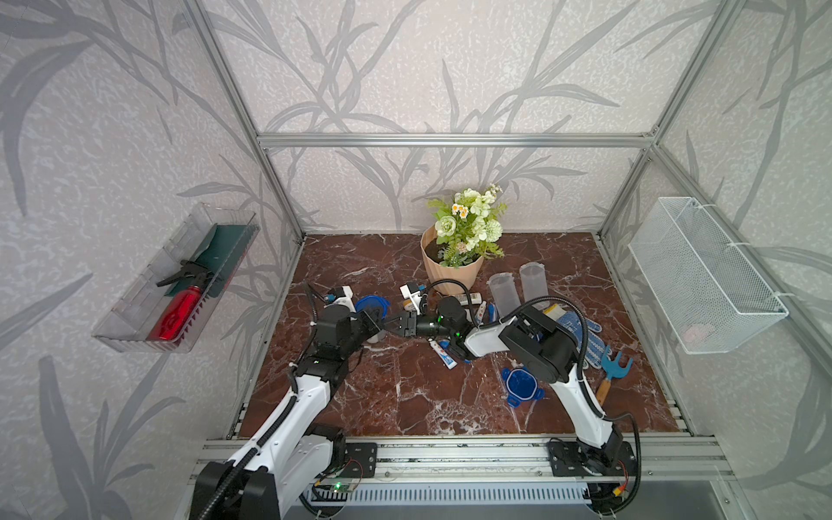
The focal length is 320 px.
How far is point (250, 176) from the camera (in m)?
0.964
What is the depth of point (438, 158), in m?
1.035
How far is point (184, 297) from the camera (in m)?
0.619
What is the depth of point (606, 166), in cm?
105.9
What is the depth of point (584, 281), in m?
1.095
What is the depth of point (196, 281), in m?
0.652
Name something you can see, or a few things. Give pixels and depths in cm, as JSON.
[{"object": "green white artificial flowers", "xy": [467, 230], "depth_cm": 85.9}, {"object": "aluminium front rail", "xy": [391, 461], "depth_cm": 76.1}, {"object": "red spray bottle", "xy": [174, 321], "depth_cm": 59.0}]
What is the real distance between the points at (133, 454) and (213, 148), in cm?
68.4
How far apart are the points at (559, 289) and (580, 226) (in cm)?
34.0
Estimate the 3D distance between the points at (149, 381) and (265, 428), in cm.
35.8
